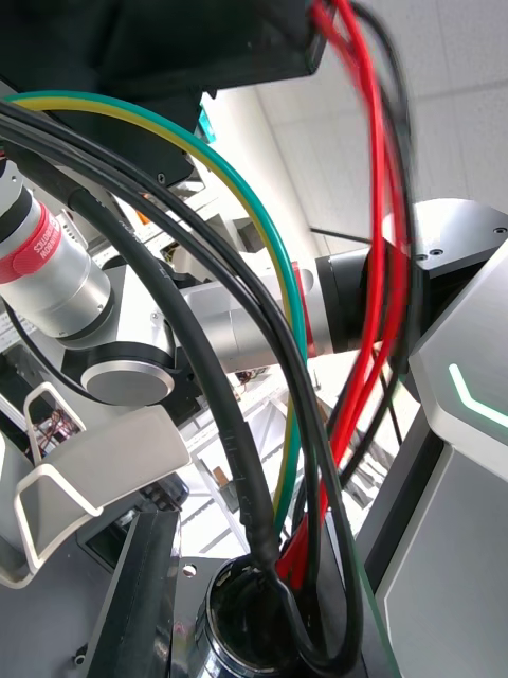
### Measure how far the spot at pixel [456, 315] and the spot at pixel [460, 78] are from each other. Report lengths in centimetres. Tell me briefly.
Best guess: 197.9 cm.

### What's the distance from my viewpoint to the spot at pixel [459, 406] in centimetres? Tell me briefly.
Roughly 17.9 cm from the viewpoint.

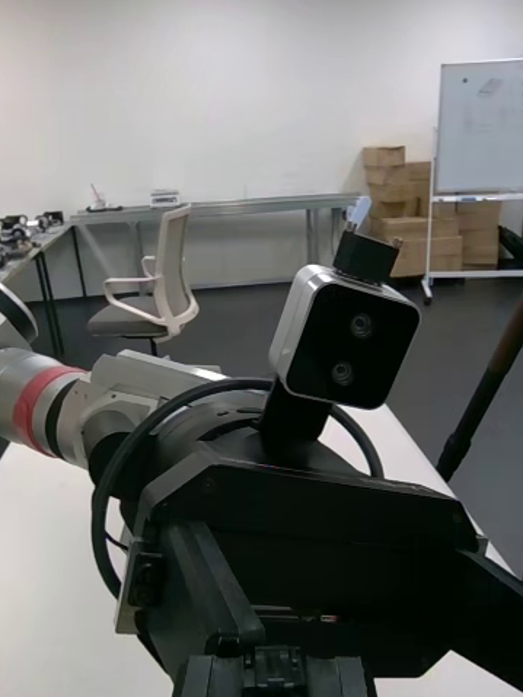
### Measure how far the spot at pixel [274, 221] and the spot at pixel [356, 549] are from each other. Report lengths in centimetres. Tell me briefly.
Best guess: 497.5 cm.

### What's the distance from my viewpoint to the spot at pixel [2, 181] in centimetres? Tell me briefly.
Roughly 452.2 cm from the viewpoint.

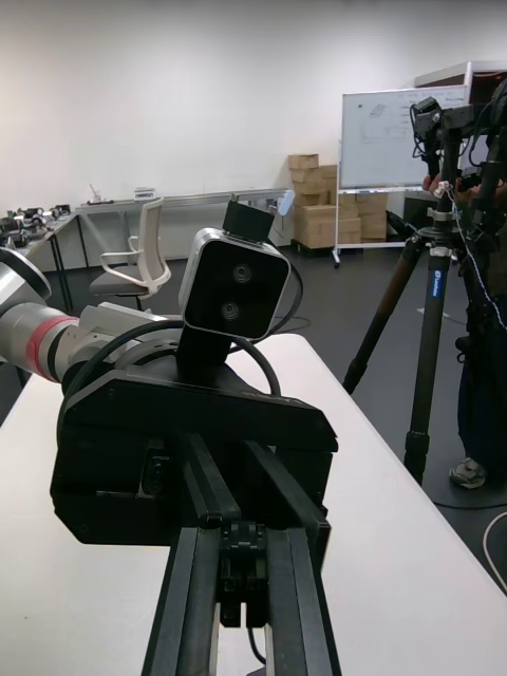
### Measure how far the spot at pixel [365, 112] and the spot at pixel [232, 4] are from each other. Report lengths in centimetres. Tell me briefly.
Best guess: 177.8 cm.

### What's the distance from my viewpoint to the small black plug at [243, 570] in centimetres? Tell me briefly.
Roughly 9.1 cm from the viewpoint.

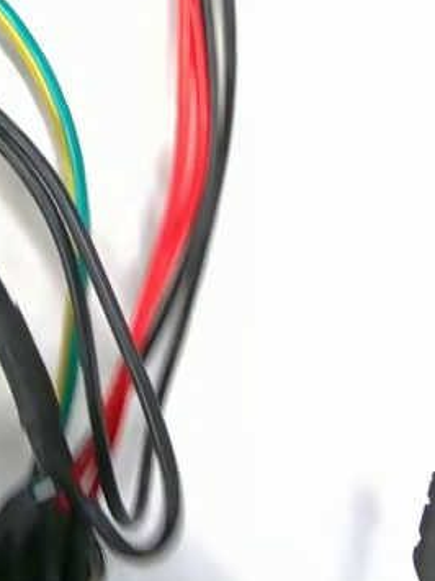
### Measure how far the spot at pixel [26, 215] and the spot at pixel [192, 319] are from each other. Report lengths in centimetres. Tell me briefly.
Best guess: 3.8 cm.

### What's the distance from my viewpoint to the spot at pixel [282, 157] in centimetres? Tell me briefly.
Roughly 12.5 cm from the viewpoint.

